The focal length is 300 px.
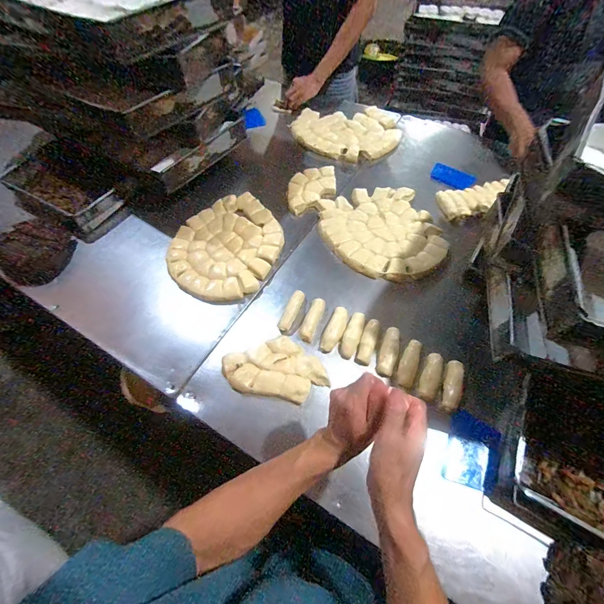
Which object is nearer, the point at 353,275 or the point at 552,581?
the point at 552,581

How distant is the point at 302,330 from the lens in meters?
0.661

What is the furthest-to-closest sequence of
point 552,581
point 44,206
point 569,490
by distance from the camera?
point 44,206 → point 569,490 → point 552,581

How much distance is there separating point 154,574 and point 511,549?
530 millimetres

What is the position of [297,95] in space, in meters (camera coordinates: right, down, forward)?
(-0.016, -0.765, 1.134)

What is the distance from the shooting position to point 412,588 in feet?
0.948

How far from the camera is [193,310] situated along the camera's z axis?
855 millimetres

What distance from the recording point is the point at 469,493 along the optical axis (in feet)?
1.722

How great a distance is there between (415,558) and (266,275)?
0.609 meters

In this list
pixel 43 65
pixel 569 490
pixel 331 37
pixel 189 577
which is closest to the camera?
pixel 189 577

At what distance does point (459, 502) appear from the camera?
1.715ft

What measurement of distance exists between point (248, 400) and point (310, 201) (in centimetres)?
56.7

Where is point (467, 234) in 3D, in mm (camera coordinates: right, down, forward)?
(451, -181, 823)

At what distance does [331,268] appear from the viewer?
0.761m

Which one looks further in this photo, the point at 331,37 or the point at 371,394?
the point at 331,37

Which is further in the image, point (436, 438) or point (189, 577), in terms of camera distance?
point (436, 438)

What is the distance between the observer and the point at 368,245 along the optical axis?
2.572 ft

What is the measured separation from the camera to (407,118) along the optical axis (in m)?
1.157

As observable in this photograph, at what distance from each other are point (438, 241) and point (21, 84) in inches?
49.63

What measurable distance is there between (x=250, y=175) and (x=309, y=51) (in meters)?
0.486

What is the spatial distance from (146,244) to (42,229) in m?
0.271

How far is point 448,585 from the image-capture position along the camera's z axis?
477mm

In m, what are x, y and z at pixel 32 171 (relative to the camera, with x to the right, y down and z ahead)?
(-0.704, -0.342, 0.807)
